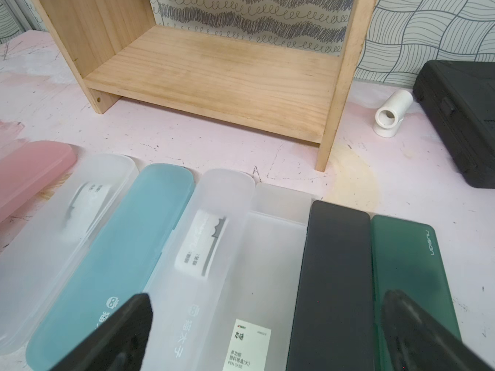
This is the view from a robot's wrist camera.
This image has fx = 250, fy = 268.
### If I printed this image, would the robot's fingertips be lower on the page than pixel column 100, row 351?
No.

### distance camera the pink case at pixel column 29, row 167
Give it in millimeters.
328mm.

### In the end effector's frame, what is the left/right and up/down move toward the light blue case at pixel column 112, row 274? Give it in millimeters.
Left 156mm, then down 118mm.

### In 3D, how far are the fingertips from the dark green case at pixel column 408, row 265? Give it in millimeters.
222mm.

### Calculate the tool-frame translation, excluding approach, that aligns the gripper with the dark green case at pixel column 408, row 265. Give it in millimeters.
Right 147mm, then down 112mm.

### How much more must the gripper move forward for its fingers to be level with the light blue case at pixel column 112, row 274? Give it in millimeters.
114mm.

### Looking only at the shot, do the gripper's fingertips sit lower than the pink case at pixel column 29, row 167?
Yes.

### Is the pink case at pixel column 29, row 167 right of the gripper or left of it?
Left.

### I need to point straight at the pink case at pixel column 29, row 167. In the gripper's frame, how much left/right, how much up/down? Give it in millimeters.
Left 315mm, then down 62mm.

